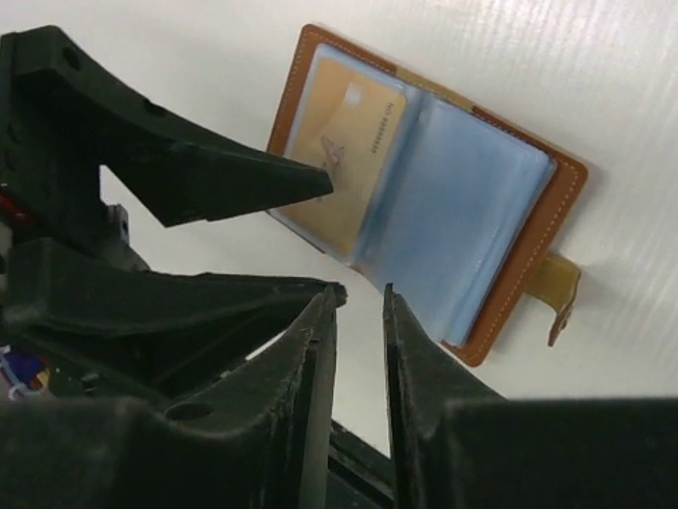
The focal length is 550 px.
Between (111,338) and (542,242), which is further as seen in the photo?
(542,242)

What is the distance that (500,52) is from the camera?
0.22 metres

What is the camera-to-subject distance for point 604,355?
228 millimetres

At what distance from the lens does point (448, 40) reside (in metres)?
0.24

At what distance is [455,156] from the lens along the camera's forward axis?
234mm

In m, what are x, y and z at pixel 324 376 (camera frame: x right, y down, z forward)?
(-0.003, 0.023, 0.107)

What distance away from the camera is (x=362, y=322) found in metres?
0.30

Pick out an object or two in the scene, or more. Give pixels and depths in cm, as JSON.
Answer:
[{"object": "holder", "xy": [421, 196], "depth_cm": 25.0}]

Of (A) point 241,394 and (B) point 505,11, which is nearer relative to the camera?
(A) point 241,394

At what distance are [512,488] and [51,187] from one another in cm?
17.9

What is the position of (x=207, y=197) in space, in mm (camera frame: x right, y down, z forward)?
(-55, -24, 238)

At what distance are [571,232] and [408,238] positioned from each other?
73 mm

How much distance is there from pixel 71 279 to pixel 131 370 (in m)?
0.05

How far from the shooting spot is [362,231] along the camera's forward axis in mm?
271

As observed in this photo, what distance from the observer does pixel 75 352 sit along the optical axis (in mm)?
160

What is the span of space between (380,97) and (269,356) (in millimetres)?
176

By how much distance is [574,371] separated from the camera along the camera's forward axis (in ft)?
0.78

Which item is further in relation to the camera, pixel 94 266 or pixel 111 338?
pixel 111 338
